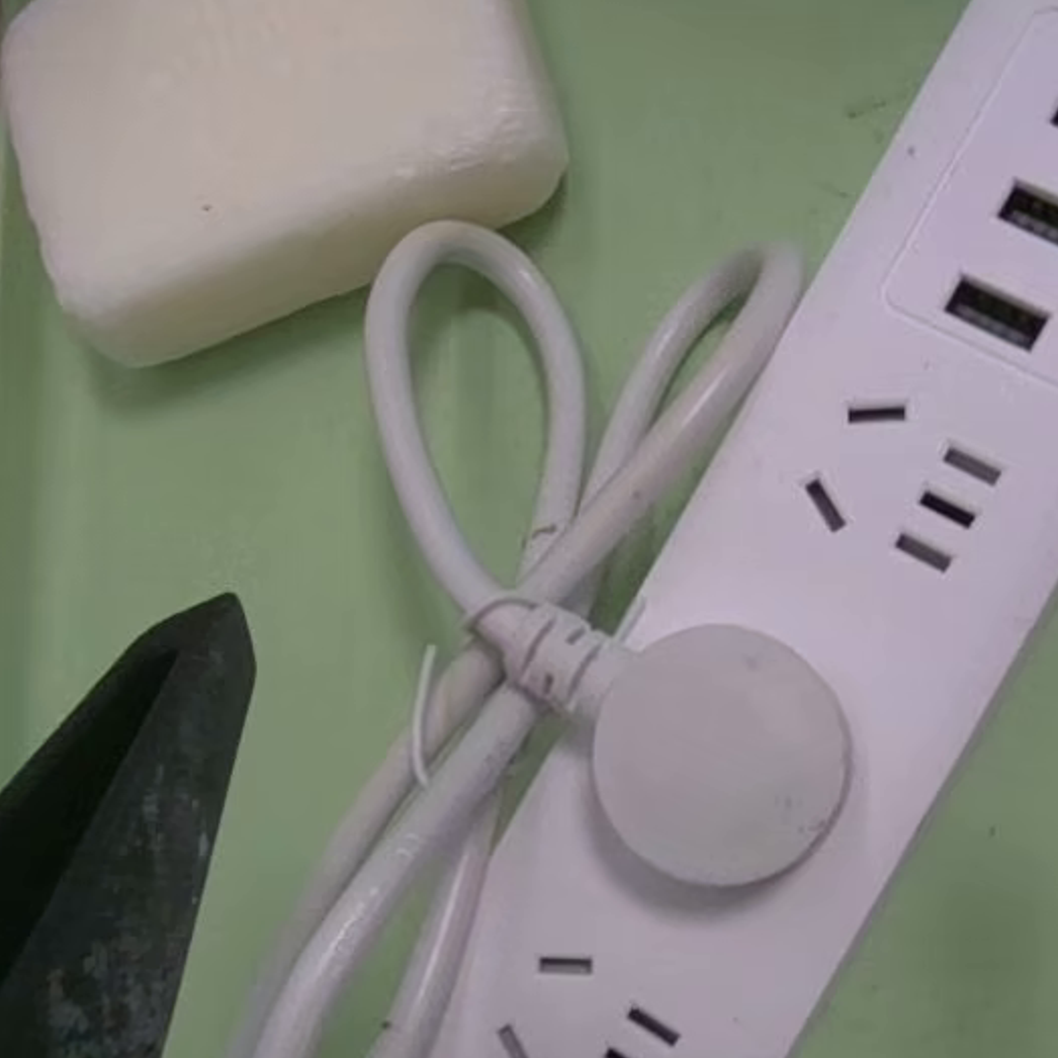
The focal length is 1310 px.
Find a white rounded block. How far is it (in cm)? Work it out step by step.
Position in the image: (282, 104)
Endpoints: (28, 198), (524, 17)
Apparent span = √((524 - 28)² + (198 - 17)²) = 528 px
Real span ≈ 8.6 cm
Distance = focal length × real span / apparent span = 1310 × 8.6 / 528 = 21.3 cm
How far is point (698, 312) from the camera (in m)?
0.21
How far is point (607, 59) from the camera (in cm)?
21.9
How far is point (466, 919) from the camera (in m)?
0.18
